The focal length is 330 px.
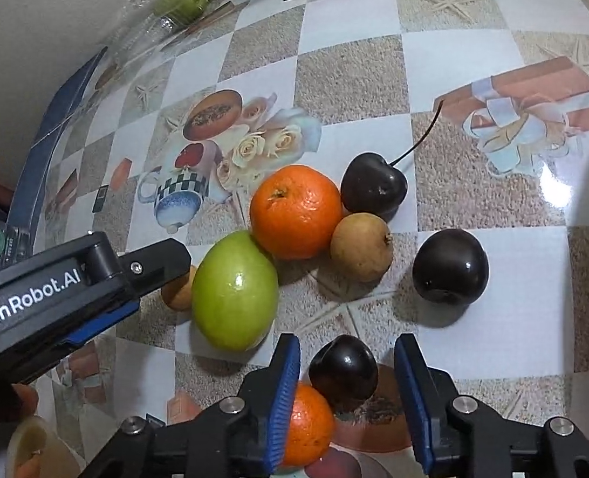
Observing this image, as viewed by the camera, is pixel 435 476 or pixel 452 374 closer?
pixel 435 476

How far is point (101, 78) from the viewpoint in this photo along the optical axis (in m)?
0.38

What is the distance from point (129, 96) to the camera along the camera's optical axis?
0.29 metres

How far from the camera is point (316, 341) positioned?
0.465ft

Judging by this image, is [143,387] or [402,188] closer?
[402,188]

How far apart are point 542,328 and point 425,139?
9.9 cm

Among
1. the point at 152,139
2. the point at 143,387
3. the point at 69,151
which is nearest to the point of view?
the point at 143,387

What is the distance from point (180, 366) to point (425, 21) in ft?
0.82

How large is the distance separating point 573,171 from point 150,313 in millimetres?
246

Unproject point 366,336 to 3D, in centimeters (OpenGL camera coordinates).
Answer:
(3.0, -4.1, -13.3)

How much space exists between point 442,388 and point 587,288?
0.08 meters

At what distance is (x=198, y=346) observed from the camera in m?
0.17

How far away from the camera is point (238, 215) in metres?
0.18

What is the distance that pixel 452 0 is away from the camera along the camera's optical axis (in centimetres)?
15.6

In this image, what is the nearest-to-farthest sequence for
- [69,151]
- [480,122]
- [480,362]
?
[480,362] < [480,122] < [69,151]

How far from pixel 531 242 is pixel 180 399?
196 mm

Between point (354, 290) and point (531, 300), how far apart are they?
0.08 metres

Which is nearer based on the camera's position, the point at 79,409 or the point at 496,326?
the point at 496,326

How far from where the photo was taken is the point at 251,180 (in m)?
0.18

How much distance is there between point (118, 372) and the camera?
199mm

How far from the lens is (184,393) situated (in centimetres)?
16.7

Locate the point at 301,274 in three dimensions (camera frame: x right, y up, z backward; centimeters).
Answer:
(0.3, -1.7, -15.4)

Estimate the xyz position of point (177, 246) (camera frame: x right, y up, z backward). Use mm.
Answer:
(-57, -3, -154)
